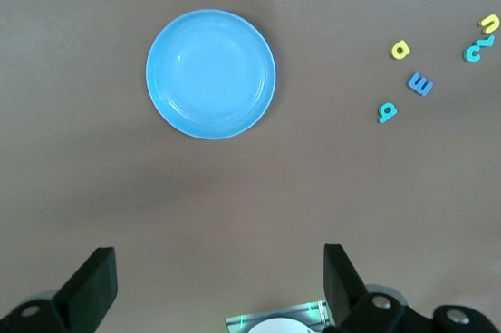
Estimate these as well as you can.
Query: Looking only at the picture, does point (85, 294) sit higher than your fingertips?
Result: no
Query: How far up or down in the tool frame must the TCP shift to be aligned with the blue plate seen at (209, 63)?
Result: 0.115 meters up
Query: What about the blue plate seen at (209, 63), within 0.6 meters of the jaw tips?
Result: yes
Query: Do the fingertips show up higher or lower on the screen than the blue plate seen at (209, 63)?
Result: lower
